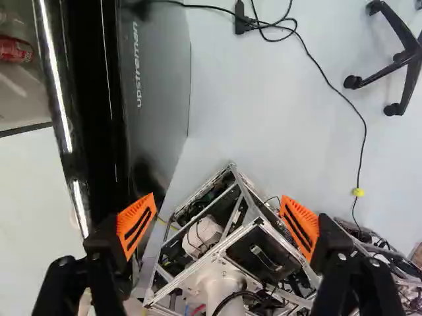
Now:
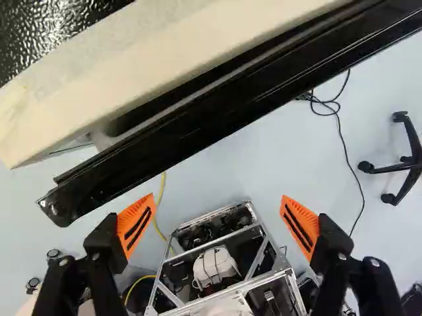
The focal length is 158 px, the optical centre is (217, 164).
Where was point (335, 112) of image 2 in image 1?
[294, 31]
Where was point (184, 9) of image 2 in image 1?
out of view
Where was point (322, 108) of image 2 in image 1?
[276, 33]
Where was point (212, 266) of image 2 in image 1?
[195, 237]
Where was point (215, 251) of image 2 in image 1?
[198, 223]
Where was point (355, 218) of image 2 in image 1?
[361, 145]
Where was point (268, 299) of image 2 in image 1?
[255, 253]
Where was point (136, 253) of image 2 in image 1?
[150, 245]
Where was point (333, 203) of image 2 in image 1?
[330, 138]
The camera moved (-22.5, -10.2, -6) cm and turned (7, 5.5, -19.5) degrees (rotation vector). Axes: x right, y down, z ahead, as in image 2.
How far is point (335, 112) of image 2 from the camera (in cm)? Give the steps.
Match in image 1: (294, 31)
Lens distortion: small
With the camera's turn undone = (294, 31) rotated by (-7, -5.5, 19.5) degrees = (303, 92)
Disparity in x = 303 - 335 = -32 px
Pixels from centre = 303 - 217 = 86 px
Depth = (focal length · move right - pixels from centre · move ahead) / disparity = (158 · (-22.5) - 86 · (-6)) / (-32) = (-3555 - (-516)) / (-32) = -3039 / (-32) = 95.0 cm
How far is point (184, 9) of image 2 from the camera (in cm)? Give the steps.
Match in image 1: out of view, so can't triangulate
Estimated depth ≈ 10.1 cm
